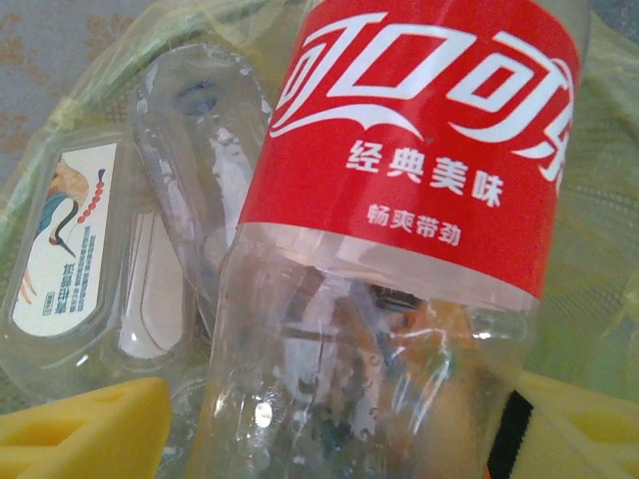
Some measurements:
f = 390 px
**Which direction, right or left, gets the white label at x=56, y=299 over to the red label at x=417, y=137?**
right

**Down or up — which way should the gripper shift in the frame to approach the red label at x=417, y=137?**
up

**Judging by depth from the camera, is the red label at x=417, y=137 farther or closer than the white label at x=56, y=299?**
closer

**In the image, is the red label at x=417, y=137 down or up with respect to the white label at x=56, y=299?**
up

